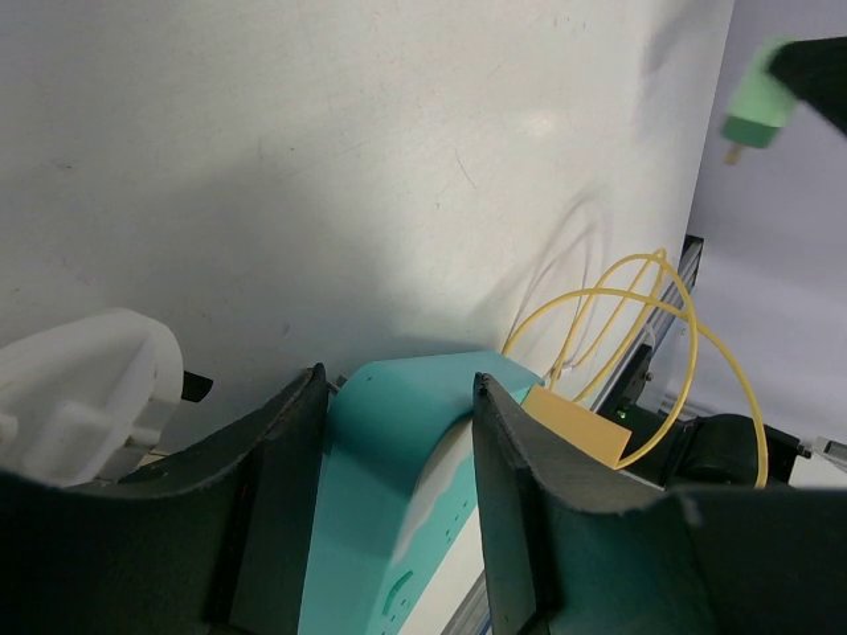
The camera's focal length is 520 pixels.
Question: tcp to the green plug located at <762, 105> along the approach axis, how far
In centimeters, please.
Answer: Roughly 16.4 centimeters.

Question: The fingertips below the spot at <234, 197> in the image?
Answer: Yes.

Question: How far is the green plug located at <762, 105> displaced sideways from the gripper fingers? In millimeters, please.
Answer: Right: 172 millimeters.

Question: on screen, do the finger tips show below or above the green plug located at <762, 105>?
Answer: Below.

